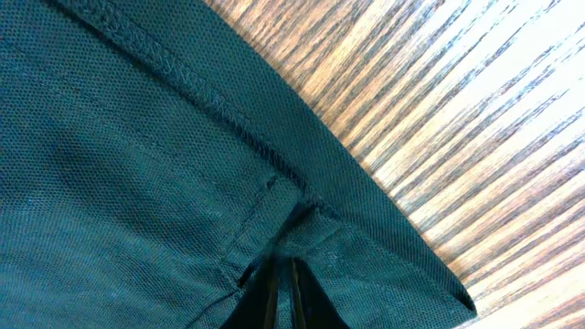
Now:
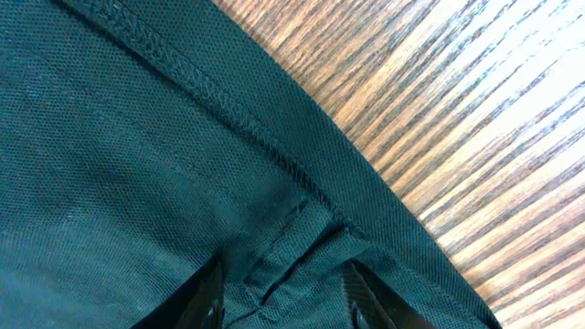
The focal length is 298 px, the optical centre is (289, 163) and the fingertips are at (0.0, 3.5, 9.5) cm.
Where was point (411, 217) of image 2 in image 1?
[382, 194]
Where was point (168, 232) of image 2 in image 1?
[136, 214]
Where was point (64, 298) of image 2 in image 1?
[34, 287]
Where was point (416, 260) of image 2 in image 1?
[388, 237]
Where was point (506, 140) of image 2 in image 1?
[474, 112]
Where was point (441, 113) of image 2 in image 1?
[408, 85]
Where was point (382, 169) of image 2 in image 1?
[351, 144]
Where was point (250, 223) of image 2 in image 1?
[220, 202]
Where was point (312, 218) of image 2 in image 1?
[281, 195]
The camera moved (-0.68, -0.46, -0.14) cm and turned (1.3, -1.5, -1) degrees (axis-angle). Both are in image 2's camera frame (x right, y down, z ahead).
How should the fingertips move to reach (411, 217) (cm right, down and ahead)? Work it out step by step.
In image 1: (382, 194)
Lens distortion: small
With the camera's turn undone = (382, 194) rotated by (-1.3, 1.5, 1) degrees = (390, 203)
Shift in x = 390 - 411 = -21 px
Pixels from centre = 390 - 289 = 101 px
Depth = (focal length * move right - pixels from centre * move ahead) / shift = (298 * (-0.68) - 101 * (-0.14)) / (-21) = (-202.64 - (-14.14)) / (-21) = -188.5 / (-21) = 9.0 cm
Right of the camera = (x - centre x) * depth / focal length = (411 - 289) * 9.0 / 298 = 3.7 cm
Down from the camera = (y - centre y) * depth / focal length = (217 - 163) * 9.0 / 298 = 1.6 cm
From the fingertips = (right, down, depth) - fingertips = (3.7, 1.6, 9.0) - (0.0, 3.5, 9.5) = (3.7, -1.9, -0.5) cm
Between the fingers? no
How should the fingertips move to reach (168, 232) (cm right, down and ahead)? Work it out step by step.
In image 1: (136, 214)
Lens distortion: small
With the camera's turn undone = (136, 214) rotated by (-1.3, 1.5, 1) degrees = (144, 218)
Shift in x = 144 - 168 = -24 px
Pixels from centre = 144 - 289 = -145 px
Depth = (focal length * move right - pixels from centre * move ahead) / shift = (298 * (-0.68) - (-145) * (-0.14)) / (-24) = (-202.64 - 20.3) / (-24) = -222.94 / (-24) = 9.3 cm
Right of the camera = (x - centre x) * depth / focal length = (168 - 289) * 9.3 / 298 = -3.8 cm
Down from the camera = (y - centre y) * depth / focal length = (232 - 163) * 9.3 / 298 = 2.2 cm
From the fingertips = (right, down, depth) - fingertips = (-3.8, 2.2, 9.3) - (0.0, 3.5, 9.5) = (-3.8, -1.3, -0.2) cm
Between the fingers? maybe
